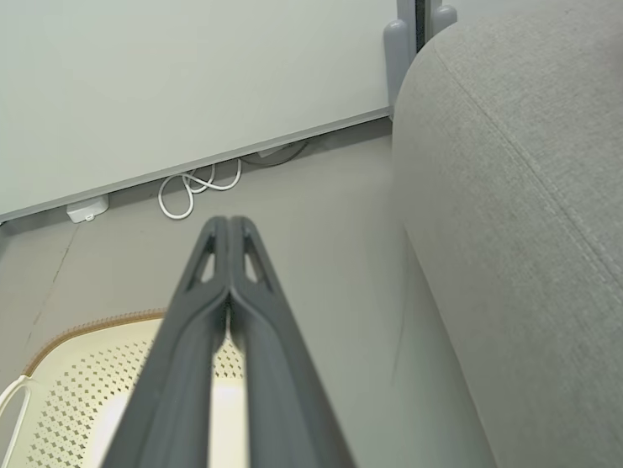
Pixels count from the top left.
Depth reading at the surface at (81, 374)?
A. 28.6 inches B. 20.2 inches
B
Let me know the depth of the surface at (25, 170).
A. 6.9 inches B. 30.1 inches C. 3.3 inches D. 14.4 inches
B
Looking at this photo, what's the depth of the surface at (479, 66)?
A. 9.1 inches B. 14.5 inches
B
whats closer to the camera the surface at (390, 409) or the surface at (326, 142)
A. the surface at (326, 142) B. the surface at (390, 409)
B
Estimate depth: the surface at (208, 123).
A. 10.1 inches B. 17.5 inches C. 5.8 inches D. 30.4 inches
D
